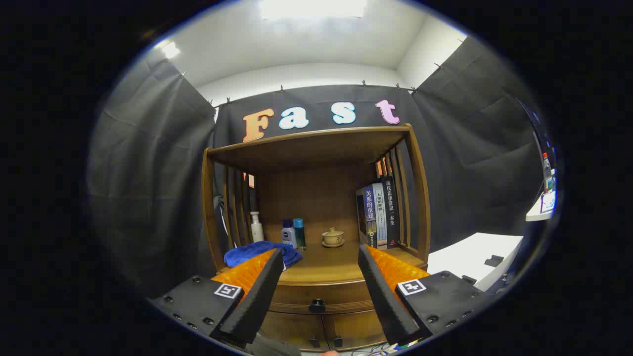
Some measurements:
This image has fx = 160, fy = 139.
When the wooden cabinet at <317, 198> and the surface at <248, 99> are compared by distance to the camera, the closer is the wooden cabinet at <317, 198>.
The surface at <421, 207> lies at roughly 34.2 cm from the camera.
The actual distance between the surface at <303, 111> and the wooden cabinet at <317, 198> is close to 104.6 cm.
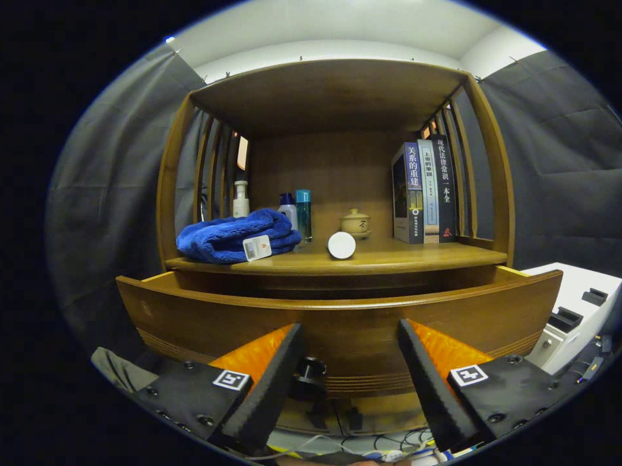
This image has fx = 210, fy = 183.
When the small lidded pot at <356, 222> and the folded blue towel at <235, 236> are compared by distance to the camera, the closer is the folded blue towel.
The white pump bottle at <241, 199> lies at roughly 54.5 cm from the camera.
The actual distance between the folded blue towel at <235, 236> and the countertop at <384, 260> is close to 20.8 cm.
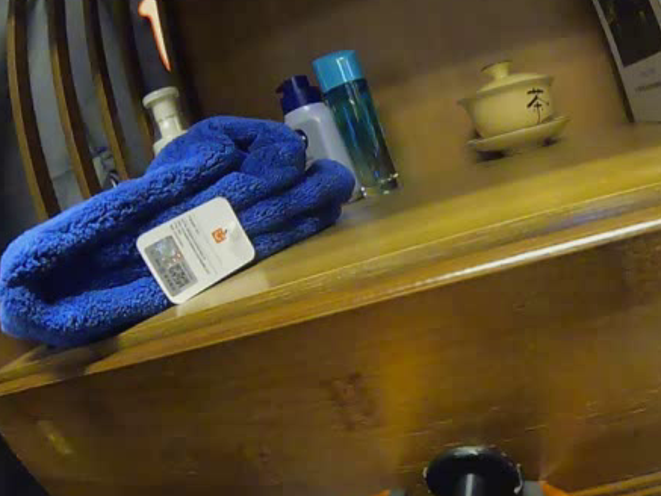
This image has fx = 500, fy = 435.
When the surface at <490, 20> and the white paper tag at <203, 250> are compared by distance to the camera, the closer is the white paper tag at <203, 250>.
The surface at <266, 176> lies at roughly 24.5 cm from the camera.
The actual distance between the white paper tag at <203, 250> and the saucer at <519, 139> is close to 26.6 cm.
